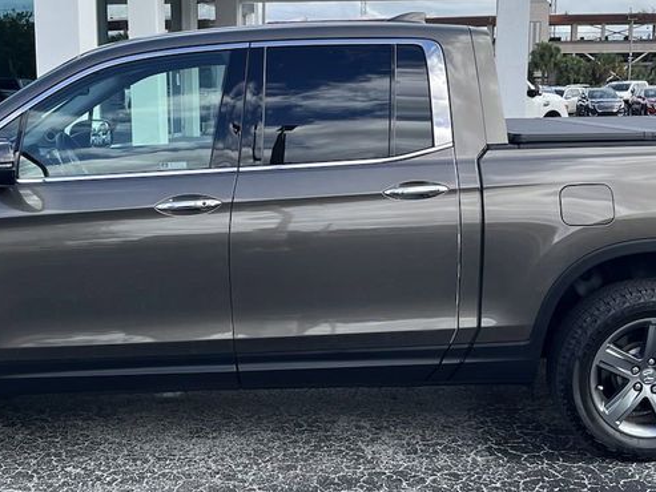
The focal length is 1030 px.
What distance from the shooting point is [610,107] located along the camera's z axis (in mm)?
42263

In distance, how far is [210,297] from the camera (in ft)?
14.0

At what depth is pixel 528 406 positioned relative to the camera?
5448 mm

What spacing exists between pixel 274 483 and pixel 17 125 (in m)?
1.87

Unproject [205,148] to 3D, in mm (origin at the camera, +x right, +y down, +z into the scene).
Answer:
(-521, -415, 4354)

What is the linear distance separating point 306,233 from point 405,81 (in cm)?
81

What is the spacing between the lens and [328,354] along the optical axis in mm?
4375

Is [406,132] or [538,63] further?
[538,63]

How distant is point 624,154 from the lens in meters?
4.49

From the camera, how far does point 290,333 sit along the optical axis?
4.33m

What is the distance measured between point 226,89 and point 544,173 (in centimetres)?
140

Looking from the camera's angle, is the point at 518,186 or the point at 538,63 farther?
the point at 538,63

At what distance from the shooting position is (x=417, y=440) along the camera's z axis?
488 centimetres

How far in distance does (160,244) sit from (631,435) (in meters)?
2.24

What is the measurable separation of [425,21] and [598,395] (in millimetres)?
1836

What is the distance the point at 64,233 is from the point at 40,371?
0.61m

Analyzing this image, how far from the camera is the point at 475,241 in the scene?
14.3 feet

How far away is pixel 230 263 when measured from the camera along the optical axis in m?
4.24

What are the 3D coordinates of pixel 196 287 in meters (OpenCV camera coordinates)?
(-0.55, 0.17, 4.25)

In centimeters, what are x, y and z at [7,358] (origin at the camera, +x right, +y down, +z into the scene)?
(-136, 48, 429)

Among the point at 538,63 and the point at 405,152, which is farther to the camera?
the point at 538,63
